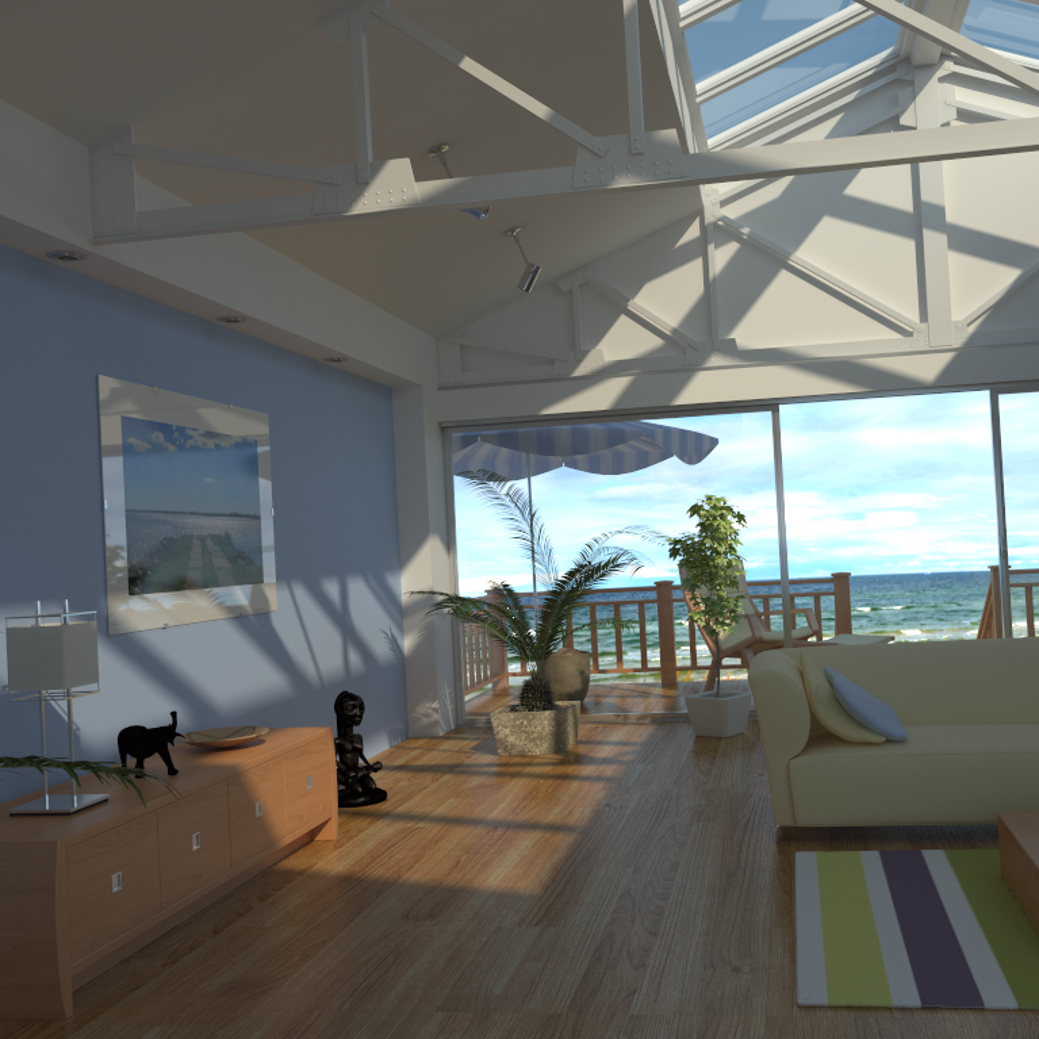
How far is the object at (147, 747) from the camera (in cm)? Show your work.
Opposite edges: (170, 711), (170, 775)
Physical span ≈ 21.1 cm
Span in the image = 775 − 711 = 64 px
Focal length ≈ 1200 px
Distance from the camera = focal length × physical span ÷ span in the image = 1200 × 21.1 ÷ 64 = 395.6 cm
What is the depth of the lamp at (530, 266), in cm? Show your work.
Opposite edges: (514, 227), (530, 292)
Physical span ≈ 36.8 cm
Span in the image = √((530 − 514)² + (292 − 227)²) = 67 px
Distance from the camera = focal length × physical span ÷ span in the image = 1200 × 36.8 ÷ 67 = 659.1 cm
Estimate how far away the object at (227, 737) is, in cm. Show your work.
Opposite edges: (175, 740), (266, 734)
Physical span ≈ 34.2 cm
Span in the image = √((266 − 175)² + (740 − 734)²) = 91 px
Distance from the camera = focal length × physical span ÷ span in the image = 1200 × 34.2 ÷ 91 = 451.0 cm
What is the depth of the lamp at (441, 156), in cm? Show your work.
Opposite edges: (434, 145), (484, 220)
Physical span ≈ 38.9 cm
Span in the image = √((484 − 434)² + (220 − 145)²) = 90 px
Distance from the camera = focal length × physical span ÷ span in the image = 1200 × 38.9 ÷ 90 = 518.7 cm
